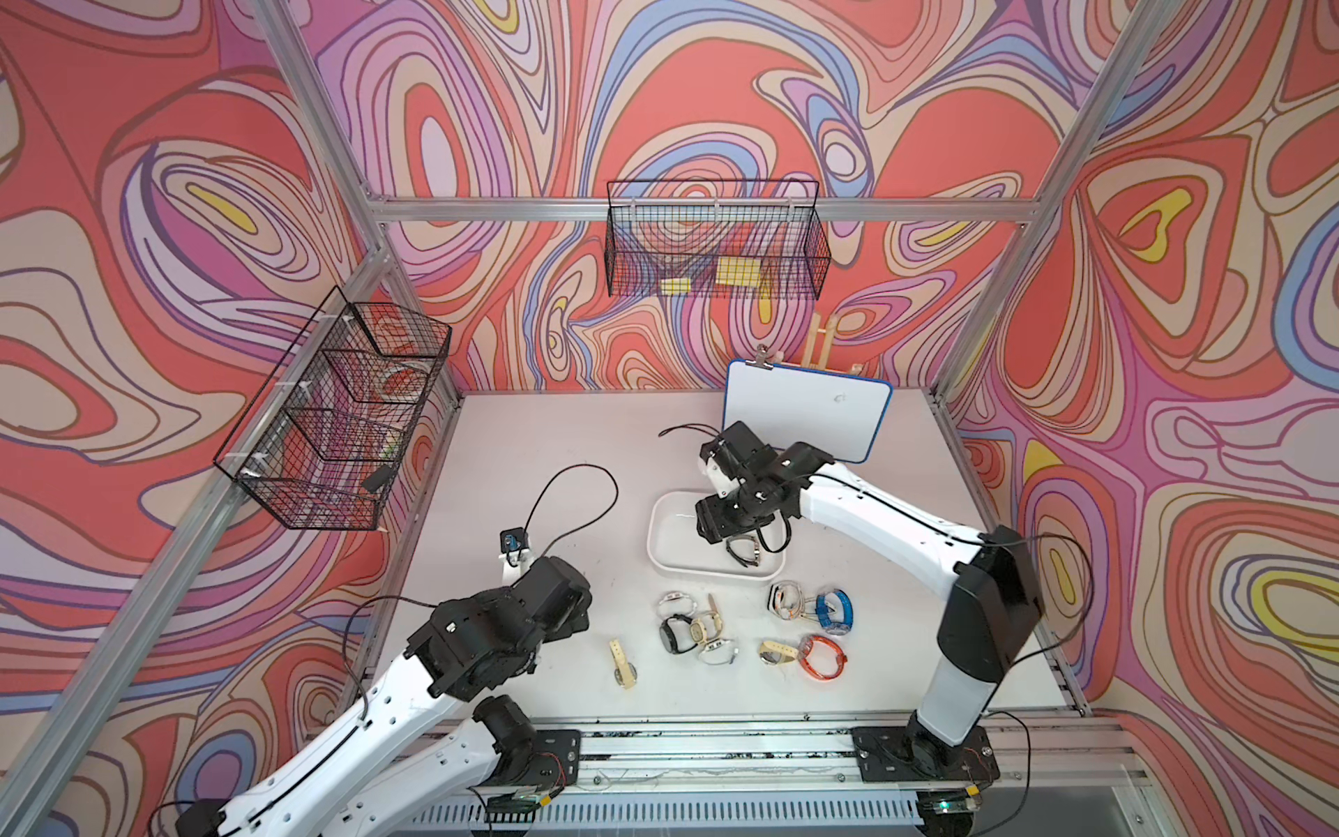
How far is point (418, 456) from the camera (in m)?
1.11
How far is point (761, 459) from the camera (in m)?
0.66
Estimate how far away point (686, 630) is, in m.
0.86
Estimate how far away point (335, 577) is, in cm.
83.4
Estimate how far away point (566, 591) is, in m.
0.55
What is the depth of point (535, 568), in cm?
54.4
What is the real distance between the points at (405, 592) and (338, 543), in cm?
14.3
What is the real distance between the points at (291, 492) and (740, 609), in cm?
68.6
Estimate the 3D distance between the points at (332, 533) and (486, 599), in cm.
48.0
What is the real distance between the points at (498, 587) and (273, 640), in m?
0.44
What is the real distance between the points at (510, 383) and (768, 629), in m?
0.82
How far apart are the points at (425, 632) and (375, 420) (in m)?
0.59
